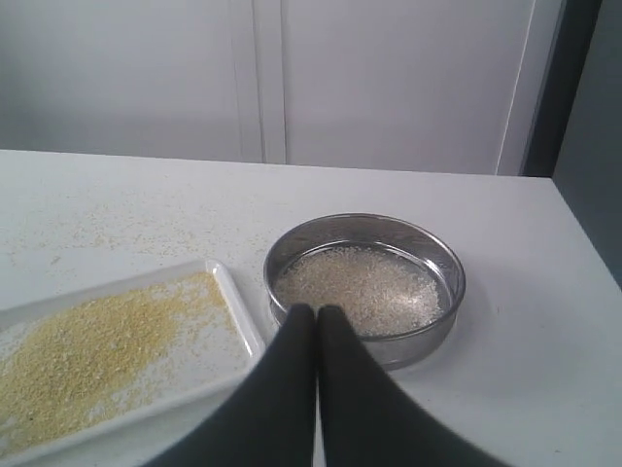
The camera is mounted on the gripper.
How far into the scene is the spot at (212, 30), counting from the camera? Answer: around 0.931 m
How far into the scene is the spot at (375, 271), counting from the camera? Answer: around 0.559 m
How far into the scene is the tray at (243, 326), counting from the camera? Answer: around 0.484 m
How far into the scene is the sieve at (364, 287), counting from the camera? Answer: around 0.535 m
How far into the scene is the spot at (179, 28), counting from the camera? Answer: around 0.939 m
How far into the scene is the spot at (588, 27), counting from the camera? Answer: around 0.758 m
